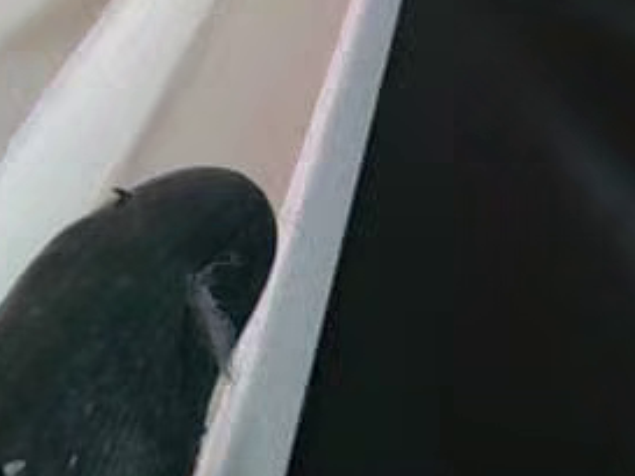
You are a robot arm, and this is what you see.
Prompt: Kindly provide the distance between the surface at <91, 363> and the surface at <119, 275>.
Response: 0.9 centimeters or so.

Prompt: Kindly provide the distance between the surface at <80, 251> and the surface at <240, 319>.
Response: 2.0 centimeters or so.

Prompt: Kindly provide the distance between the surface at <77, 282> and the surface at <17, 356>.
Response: 0.8 centimeters or so.

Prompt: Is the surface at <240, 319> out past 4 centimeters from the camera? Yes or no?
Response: Yes

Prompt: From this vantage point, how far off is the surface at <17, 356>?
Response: 6.8 centimeters, roughly.

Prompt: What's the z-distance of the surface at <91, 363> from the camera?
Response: Approximately 6.9 centimeters.

